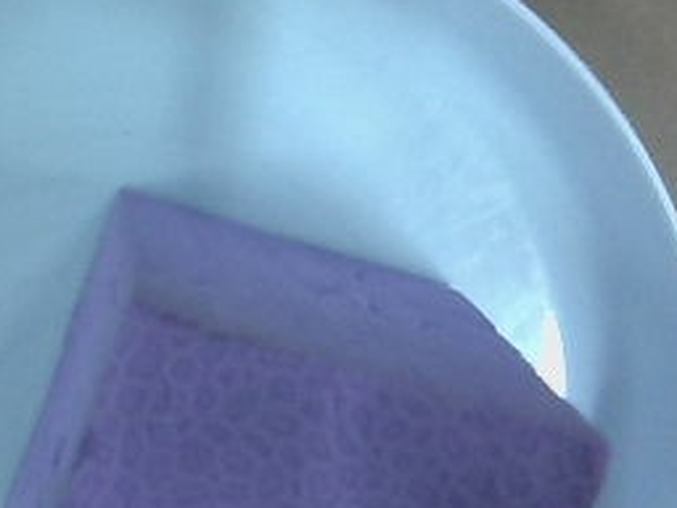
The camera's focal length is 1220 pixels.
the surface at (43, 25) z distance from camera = 7.2 in.
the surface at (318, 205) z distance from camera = 7.9 in.
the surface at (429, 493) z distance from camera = 6.1 in.
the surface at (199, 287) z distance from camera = 6.3 in.
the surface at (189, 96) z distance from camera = 7.6 in.
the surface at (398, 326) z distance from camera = 6.9 in.
